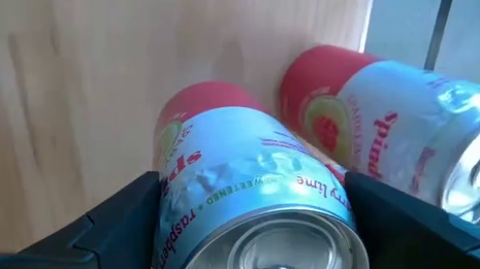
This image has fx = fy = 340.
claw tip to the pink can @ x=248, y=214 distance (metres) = 0.032
